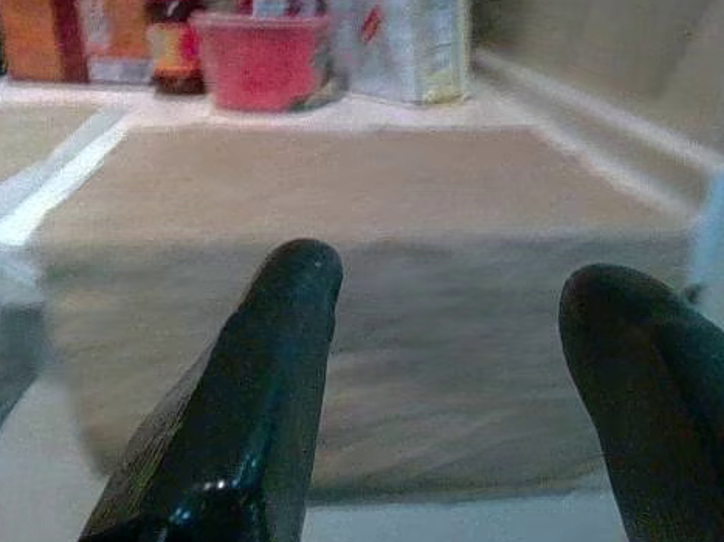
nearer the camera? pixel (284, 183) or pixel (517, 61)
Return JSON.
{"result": "pixel (284, 183)"}
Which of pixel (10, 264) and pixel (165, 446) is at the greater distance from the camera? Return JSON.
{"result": "pixel (10, 264)"}
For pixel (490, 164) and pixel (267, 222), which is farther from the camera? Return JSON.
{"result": "pixel (490, 164)"}
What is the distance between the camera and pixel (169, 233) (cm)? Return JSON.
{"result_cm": 31.4}
